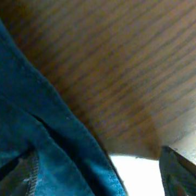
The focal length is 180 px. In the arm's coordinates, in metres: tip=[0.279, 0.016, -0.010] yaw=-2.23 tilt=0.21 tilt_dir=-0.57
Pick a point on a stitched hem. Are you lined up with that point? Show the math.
Stitched hem: pixel (50, 135)
Going straight down, the gripper lands at: (96, 162)
Gap right in the picture ≈ -0.024 m
Gap up in the picture ≈ 0.016 m
Picture right, in the arm's axes = (cos(yaw), sin(yaw)) = (cos(-2.23), sin(-2.23)) = (-0.612, -0.790)
Picture up, in the arm's axes = (-sin(yaw), cos(yaw)) = (0.790, -0.612)
Move = gap right * picture right + gap up * picture up = -0.024 * (-0.612, -0.790) + 0.016 * (0.790, -0.612) = (0.027, 0.009) m
Target = tip + move = (0.279, 0.016) + (0.027, 0.009) = (0.306, 0.025) m
Length of the move = sqrt(0.027^2 + 0.009^2) = 0.028 m
Lined up (within 0.02 m)? 0.028 >= 0.02, so no
